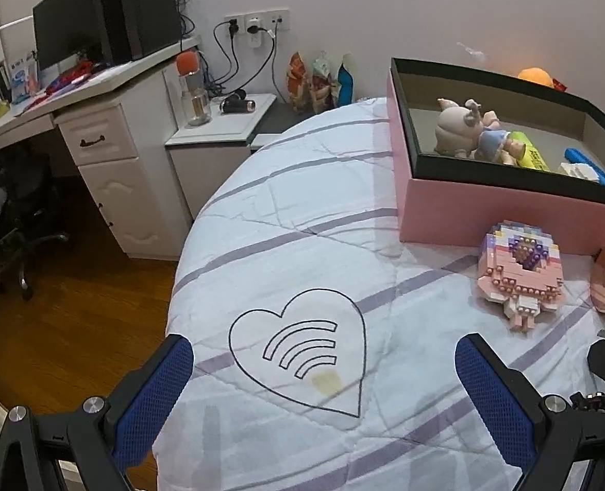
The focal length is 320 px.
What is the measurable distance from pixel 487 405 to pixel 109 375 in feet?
3.692

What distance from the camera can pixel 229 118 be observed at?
101.9 centimetres

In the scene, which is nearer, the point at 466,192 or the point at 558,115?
the point at 466,192

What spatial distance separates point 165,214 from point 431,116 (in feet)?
3.109

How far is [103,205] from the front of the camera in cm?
98.9

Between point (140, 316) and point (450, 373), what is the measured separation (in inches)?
44.50

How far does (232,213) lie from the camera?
0.214 meters

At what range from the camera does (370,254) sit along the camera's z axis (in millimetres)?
178

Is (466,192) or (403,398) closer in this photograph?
(403,398)

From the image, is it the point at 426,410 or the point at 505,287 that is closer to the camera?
the point at 426,410

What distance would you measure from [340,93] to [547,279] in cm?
101.5

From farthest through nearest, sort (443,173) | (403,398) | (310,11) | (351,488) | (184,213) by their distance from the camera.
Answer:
(184,213)
(310,11)
(443,173)
(403,398)
(351,488)

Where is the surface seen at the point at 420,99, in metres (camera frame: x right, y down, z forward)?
(0.136, -0.171, 0.325)

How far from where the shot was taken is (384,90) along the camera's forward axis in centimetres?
107.1

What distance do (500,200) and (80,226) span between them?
183.8 centimetres

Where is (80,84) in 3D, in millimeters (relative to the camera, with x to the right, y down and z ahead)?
(-720, -511, 734)

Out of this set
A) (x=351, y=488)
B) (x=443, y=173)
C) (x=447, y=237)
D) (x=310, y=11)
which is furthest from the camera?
(x=310, y=11)

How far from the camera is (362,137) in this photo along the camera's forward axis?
0.278 m

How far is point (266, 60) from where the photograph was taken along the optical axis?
3.488 feet

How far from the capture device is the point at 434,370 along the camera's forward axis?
4.96 inches

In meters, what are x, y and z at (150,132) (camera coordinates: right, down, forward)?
(-0.481, -0.353, 0.870)

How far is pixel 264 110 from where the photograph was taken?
104.5 centimetres

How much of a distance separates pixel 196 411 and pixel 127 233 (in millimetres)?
1168
